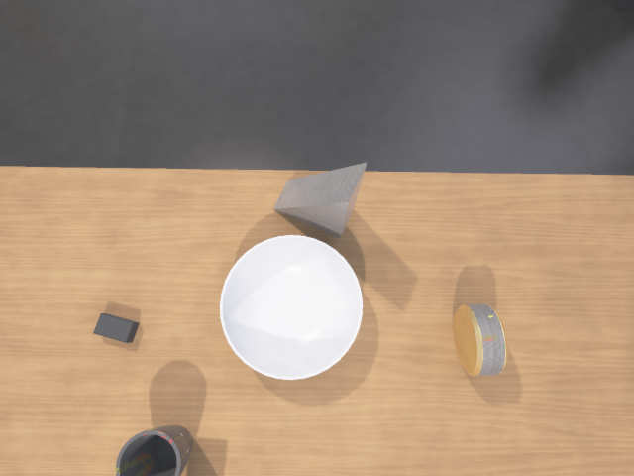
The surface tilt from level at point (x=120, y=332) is 0 degrees.
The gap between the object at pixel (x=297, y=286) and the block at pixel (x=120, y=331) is 0.126 meters.
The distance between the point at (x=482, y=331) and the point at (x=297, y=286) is 0.239 meters.
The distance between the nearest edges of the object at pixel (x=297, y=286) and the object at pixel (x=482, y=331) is 0.124 meters.
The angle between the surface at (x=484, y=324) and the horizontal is 24 degrees.
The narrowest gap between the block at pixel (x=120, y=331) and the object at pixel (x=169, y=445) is 0.113 meters.
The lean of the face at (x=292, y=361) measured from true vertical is 41 degrees.
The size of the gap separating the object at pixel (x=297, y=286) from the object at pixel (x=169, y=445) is 0.106 meters.
